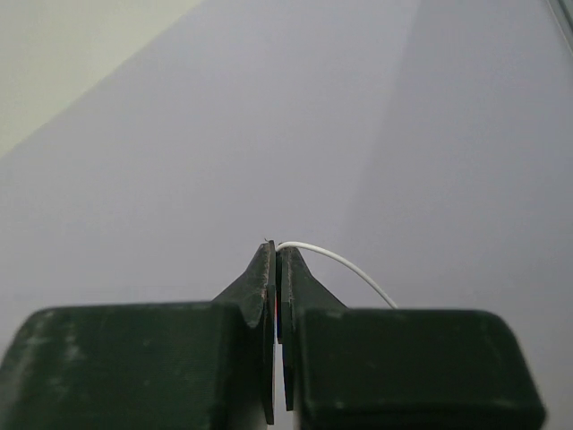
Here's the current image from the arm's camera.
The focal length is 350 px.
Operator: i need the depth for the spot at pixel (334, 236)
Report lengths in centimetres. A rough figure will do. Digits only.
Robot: 48
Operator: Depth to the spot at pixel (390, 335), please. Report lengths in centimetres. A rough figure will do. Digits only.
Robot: 3
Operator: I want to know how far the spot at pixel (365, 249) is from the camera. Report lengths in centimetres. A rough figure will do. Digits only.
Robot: 48
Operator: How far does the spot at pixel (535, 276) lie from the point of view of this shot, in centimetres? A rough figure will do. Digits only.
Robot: 46
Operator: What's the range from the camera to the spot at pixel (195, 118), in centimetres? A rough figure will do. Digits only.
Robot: 47
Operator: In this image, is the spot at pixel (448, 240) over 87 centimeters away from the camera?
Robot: no
